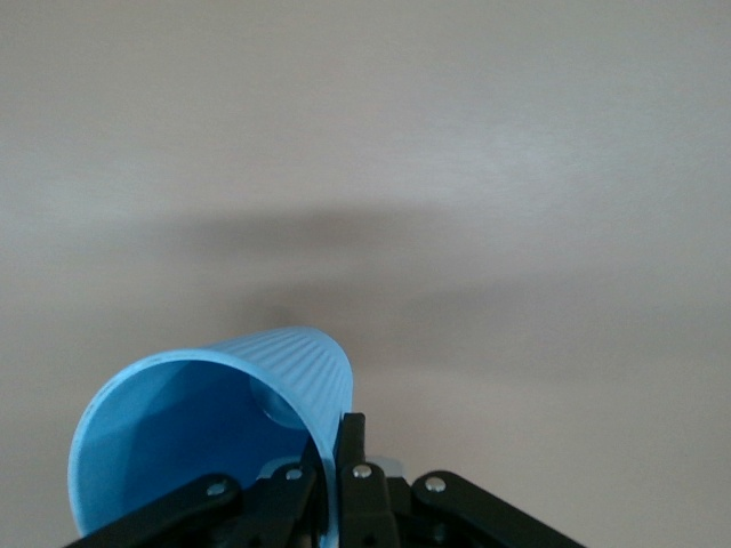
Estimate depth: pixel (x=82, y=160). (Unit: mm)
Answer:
It's roughly 319 mm from the lens.
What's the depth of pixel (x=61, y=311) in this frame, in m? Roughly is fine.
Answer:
It's about 0.34 m away.
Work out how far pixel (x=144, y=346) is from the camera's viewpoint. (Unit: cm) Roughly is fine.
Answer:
It's roughly 34 cm from the lens.
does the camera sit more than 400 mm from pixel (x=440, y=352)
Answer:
no
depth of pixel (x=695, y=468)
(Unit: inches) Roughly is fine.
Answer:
Close to 13 in.
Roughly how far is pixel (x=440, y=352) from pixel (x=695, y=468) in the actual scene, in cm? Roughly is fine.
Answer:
The distance is about 21 cm.
